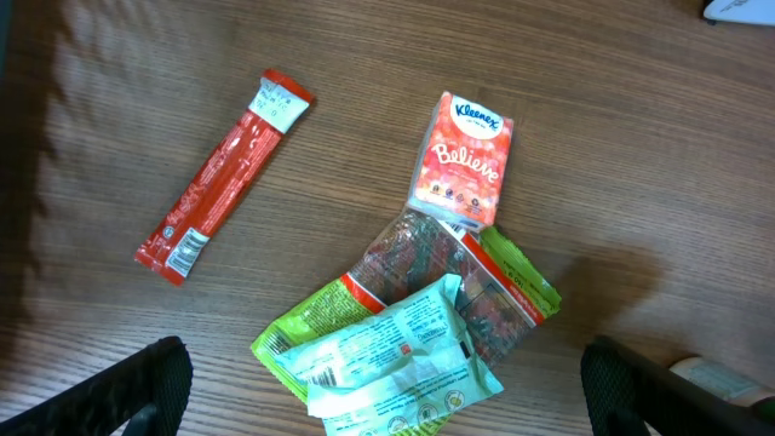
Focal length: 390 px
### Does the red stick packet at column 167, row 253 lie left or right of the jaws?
left

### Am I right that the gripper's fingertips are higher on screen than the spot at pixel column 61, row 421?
yes

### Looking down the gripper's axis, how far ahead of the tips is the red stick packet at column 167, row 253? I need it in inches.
5.7 inches

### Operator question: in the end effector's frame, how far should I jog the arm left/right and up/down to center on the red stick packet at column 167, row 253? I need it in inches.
5.6 inches left, 2.3 inches down

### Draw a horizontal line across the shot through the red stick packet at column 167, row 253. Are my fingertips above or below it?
below

